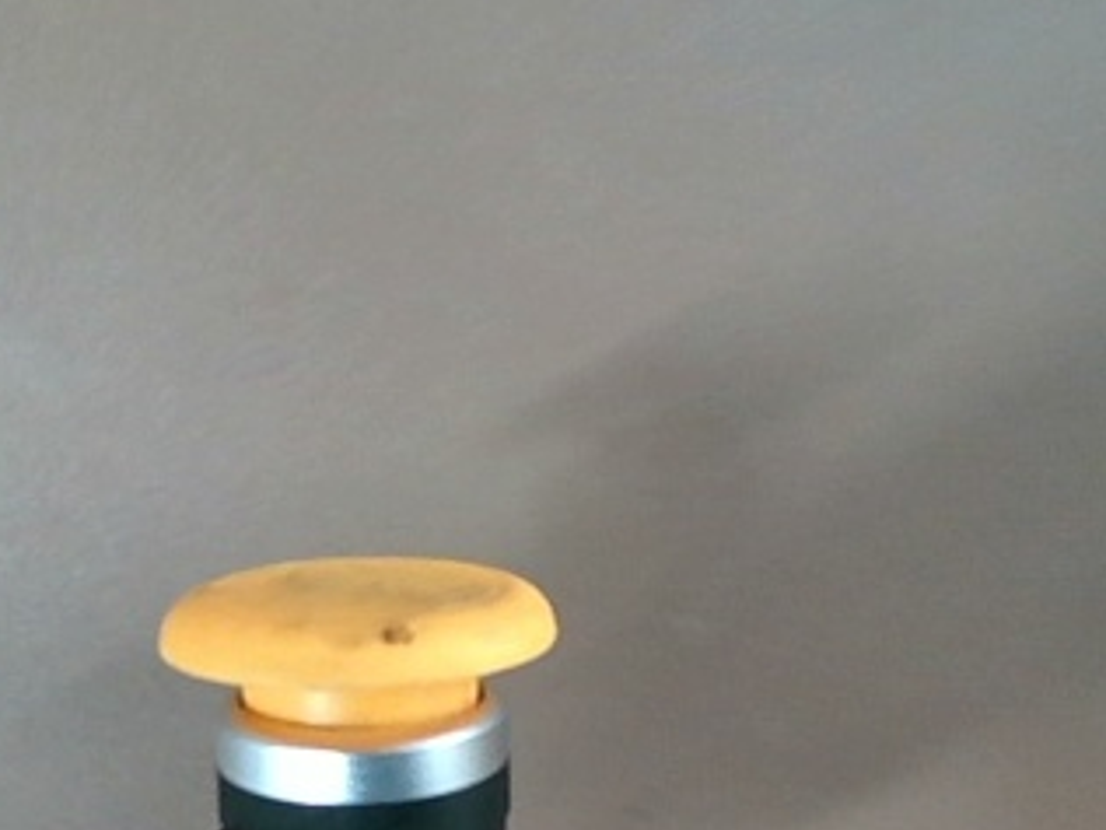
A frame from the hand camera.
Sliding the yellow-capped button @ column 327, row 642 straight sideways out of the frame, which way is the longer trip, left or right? right
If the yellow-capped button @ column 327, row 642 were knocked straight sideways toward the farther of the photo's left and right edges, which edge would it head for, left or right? right
